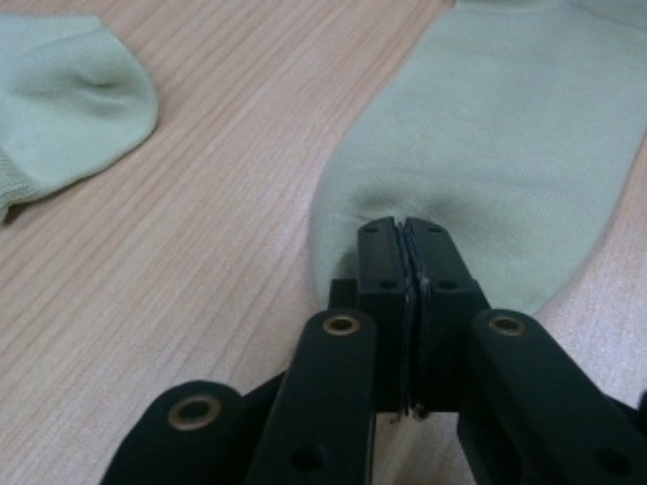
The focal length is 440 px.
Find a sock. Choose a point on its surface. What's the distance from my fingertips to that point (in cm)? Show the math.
Where the fingertips would meet: pixel (395, 272), depth ≈ 11.4 cm
Sock: pixel (490, 146), depth ≈ 13.1 cm
Ahead = object depth − fingertip depth = 13.1 − 11.4 = 1.7 cm
Right of the fingertips ≈ 3.0 cm
Down from the fingertips ≈ -3.6 cm
Straight-line distance = √(ahead² + right² + down²) = √(1.7² + 3.0² + (-3.6)²) = 5.0 cm
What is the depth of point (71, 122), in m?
0.14
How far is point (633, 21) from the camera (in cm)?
15.7
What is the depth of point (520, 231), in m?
0.10
